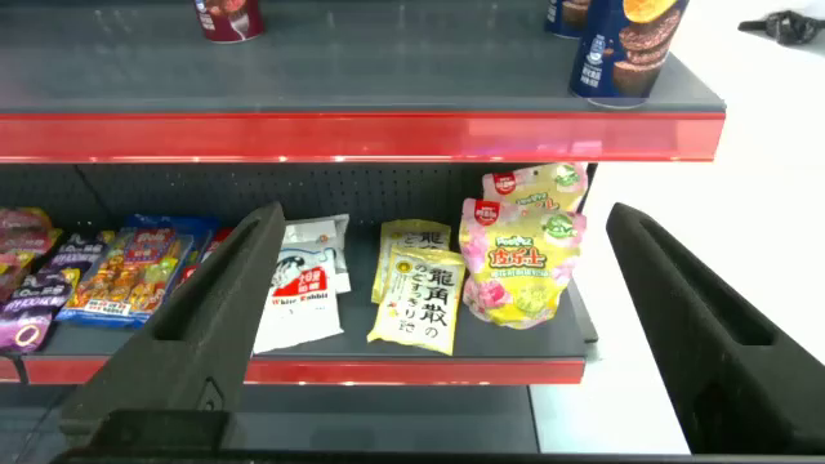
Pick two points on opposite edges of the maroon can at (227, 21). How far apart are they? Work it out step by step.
Physical span ≈ 6.1 cm
Endpoints: (200, 21), (262, 21)
Span in the image = 262 - 200 = 62 px
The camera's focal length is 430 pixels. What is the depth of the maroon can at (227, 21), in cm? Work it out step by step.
Distance from the camera = focal length × physical span / span in the image = 430 × 6.1 / 62 = 42.3 cm
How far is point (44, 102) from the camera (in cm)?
35.8
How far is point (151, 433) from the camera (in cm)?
6.1
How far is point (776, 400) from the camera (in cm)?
6.7
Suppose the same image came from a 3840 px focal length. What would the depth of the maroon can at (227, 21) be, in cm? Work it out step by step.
Distance from the camera = focal length × physical span / span in the image = 3840 × 6.1 / 62 = 377.8 cm
